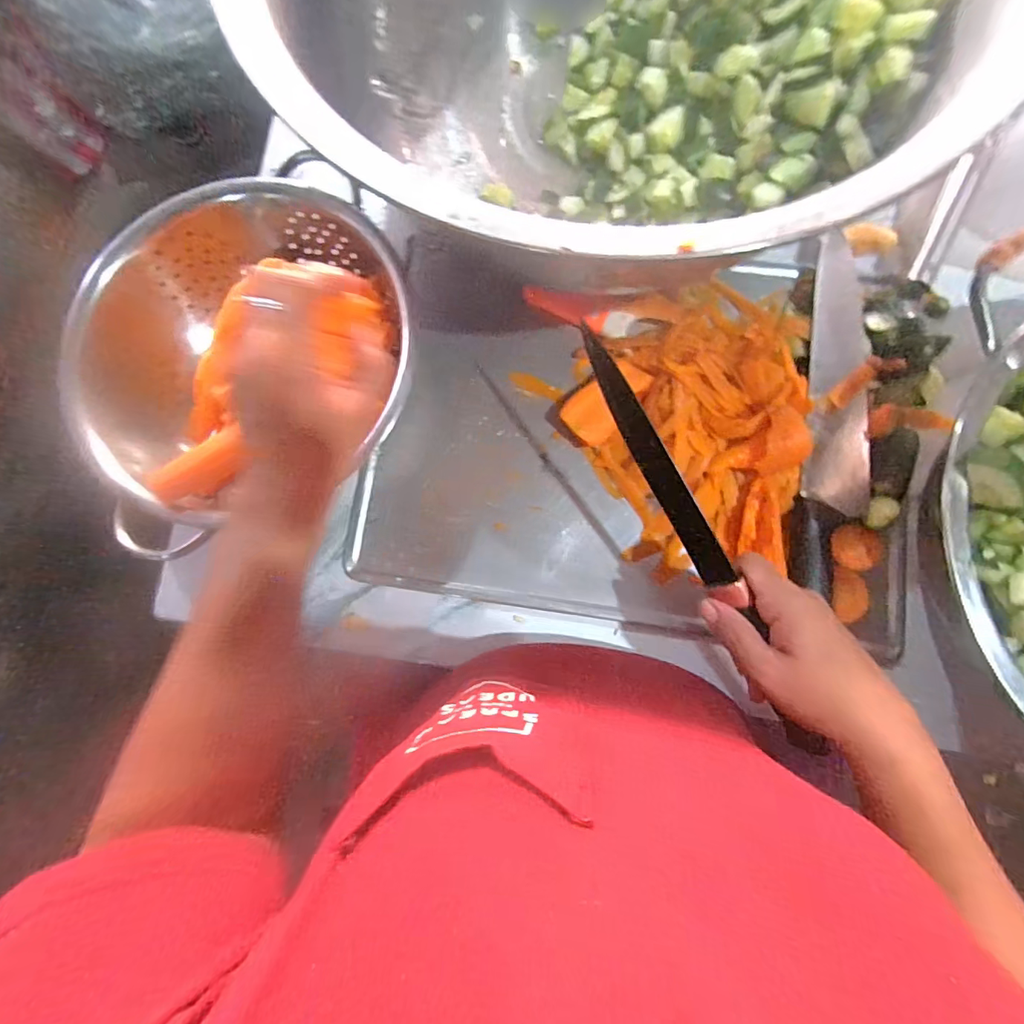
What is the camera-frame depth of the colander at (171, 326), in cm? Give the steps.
Opposite edges: (61, 354), (411, 354)
True size across the line of sight ≈ 28.5 cm
Size in pixels = 411 - 61 = 350 px
Focal length ≈ 490 px
Distance from the camera = focal length × true size / size in pixels = 490 × 28.5 / 350 = 39.9 cm
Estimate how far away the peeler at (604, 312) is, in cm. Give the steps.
Opposite edges: (523, 300), (669, 321)
True size across the line of sight ≈ 12.9 cm
Size in pixels = √((669 - 523)² + (321 - 300)²) = 148 px
Distance from the camera = focal length × true size / size in pixels = 490 × 12.9 / 148 = 42.7 cm
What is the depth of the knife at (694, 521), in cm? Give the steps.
Opposite edges: (579, 327), (817, 753)
True size across the line of sight ≈ 31.5 cm
Size in pixels = √((817 - 579)² + (753 - 327)²) = 488 px
Distance from the camera = focal length × true size / size in pixels = 490 × 31.5 / 488 = 31.6 cm
